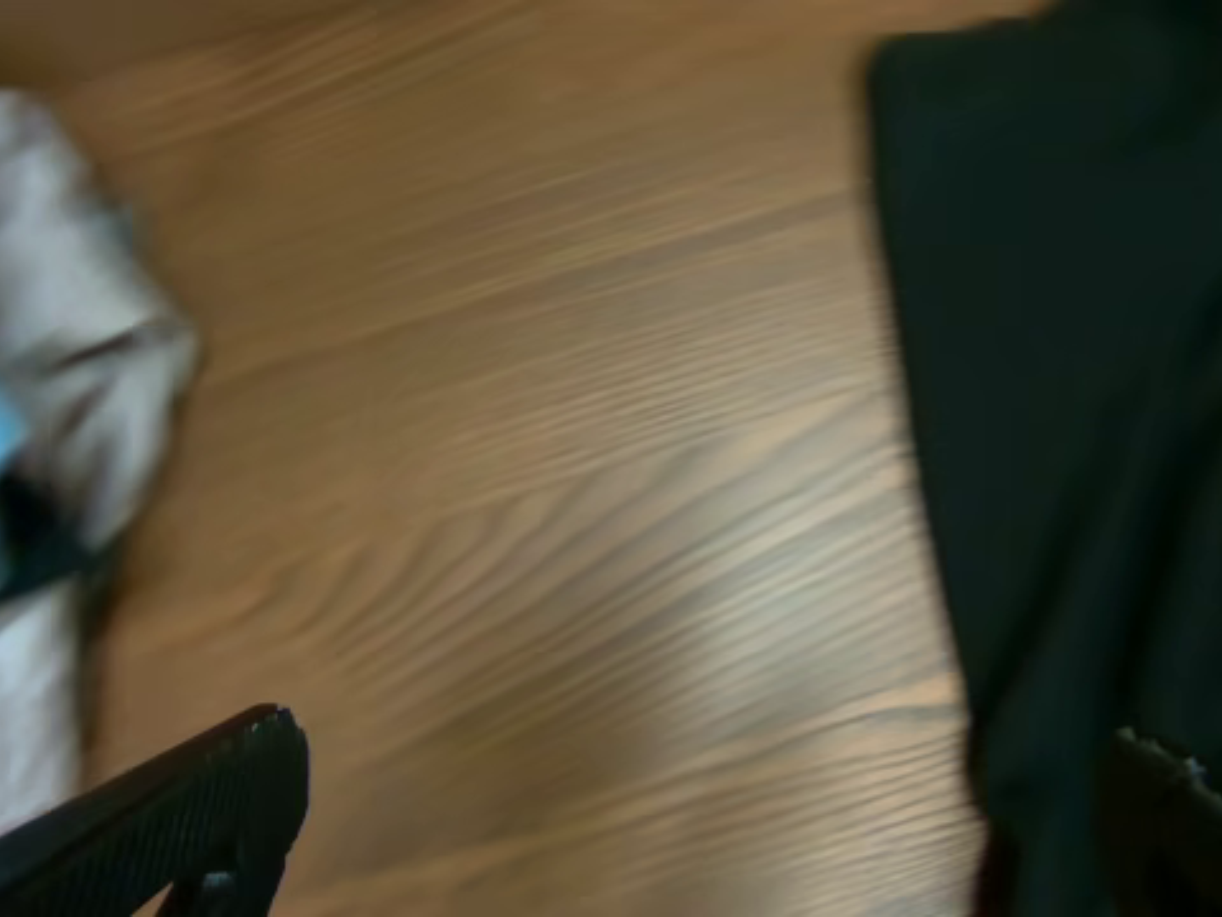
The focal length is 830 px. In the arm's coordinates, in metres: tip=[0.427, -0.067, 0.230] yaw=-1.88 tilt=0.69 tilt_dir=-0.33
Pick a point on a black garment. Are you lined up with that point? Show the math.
Black garment: pixel (1220, 513)
Where the gripper would land if lowered vertically: (692, 687)
Offset right in the image ≈ 0.222 m
Offset up in the image ≈ 0.072 m
Image right, in the arm's axes = (cos(yaw), sin(yaw)) = (cos(-1.88), sin(-1.88)) = (-0.304, -0.953)
Image up, in the arm's axes = (-sin(yaw), cos(yaw)) = (0.953, -0.304)
Move = offset right * image right + offset up * image up = 0.222 * (-0.304, -0.953) + 0.072 * (0.953, -0.304) = (0.001, -0.233) m
New position = tip + move = (0.427, -0.067) + (0.001, -0.233) = (0.428, -0.300) m
Distance to move = sqrt(0.001^2 + (-0.233)^2) = 0.233 m
Lined up (within 0.02 m)? 0.233 >= 0.02, so no
